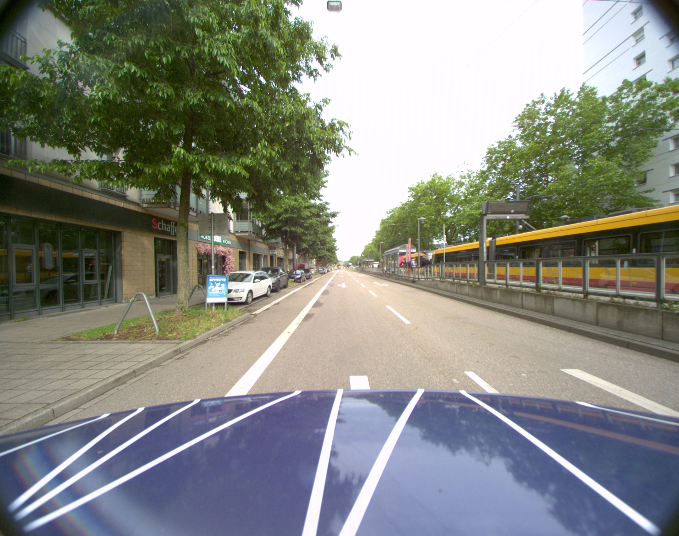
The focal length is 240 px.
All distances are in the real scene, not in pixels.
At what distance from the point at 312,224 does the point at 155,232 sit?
36.0ft

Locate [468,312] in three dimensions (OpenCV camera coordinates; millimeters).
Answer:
(4307, 1407, 8032)

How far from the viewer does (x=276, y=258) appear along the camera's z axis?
32.5m

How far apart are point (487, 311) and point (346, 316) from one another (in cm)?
460

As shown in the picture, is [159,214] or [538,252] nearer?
[159,214]

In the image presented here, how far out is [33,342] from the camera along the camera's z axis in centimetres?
527

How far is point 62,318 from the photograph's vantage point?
303 inches

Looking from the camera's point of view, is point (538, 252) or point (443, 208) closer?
point (538, 252)

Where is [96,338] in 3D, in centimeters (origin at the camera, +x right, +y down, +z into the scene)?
(-567, 157, 554)

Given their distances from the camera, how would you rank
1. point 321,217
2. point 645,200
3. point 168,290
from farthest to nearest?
1. point 645,200
2. point 321,217
3. point 168,290

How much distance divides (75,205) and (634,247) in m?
20.0

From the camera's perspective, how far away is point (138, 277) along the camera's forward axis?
34.7 ft

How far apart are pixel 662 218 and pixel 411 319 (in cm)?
965

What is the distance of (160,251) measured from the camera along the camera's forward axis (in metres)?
12.5

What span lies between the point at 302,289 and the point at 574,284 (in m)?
16.3

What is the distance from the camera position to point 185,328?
20.0 feet

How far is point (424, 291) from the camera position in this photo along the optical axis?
45.4 ft

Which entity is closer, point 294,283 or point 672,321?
point 672,321

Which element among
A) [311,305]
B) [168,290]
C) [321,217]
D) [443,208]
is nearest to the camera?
[311,305]

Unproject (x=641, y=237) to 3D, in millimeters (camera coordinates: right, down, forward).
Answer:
(11075, -1231, 8767)

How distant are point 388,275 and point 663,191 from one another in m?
30.3

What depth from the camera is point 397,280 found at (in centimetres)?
2290

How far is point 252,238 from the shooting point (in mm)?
21551
